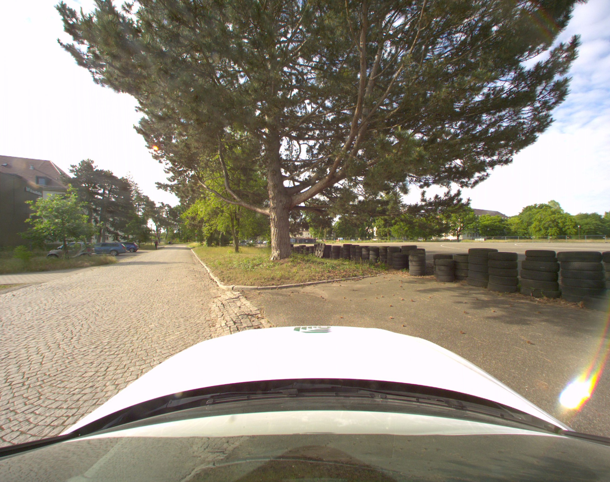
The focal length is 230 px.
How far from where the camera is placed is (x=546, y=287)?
18.6 feet

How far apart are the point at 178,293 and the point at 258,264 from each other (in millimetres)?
4068

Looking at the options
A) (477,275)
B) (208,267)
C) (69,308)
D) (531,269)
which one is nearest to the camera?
(69,308)

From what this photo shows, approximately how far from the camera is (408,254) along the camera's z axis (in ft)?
36.1

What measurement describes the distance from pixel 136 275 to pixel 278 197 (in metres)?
7.40

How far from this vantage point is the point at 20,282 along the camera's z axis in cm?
906

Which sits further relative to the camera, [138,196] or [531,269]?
[138,196]

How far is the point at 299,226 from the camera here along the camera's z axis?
18.0 meters

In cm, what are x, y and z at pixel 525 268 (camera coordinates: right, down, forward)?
(569, 76, 602)

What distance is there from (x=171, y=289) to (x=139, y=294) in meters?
0.88

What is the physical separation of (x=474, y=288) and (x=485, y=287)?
38 centimetres

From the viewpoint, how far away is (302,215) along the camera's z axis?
57.3ft

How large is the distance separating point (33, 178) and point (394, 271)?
71426mm

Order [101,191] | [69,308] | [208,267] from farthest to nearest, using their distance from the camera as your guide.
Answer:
1. [101,191]
2. [208,267]
3. [69,308]

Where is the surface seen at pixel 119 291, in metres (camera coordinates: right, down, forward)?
(-5.87, 1.59, 7.04)

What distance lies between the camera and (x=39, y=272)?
12015mm

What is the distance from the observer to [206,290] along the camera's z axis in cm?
731

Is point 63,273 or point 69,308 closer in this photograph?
point 69,308

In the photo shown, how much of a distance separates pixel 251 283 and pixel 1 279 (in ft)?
38.1

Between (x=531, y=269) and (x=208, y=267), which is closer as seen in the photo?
(x=531, y=269)

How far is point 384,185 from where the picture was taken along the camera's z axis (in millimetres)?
4999

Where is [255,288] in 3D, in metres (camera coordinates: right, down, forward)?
(-1.63, 1.47, 6.97)

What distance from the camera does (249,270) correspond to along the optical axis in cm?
950
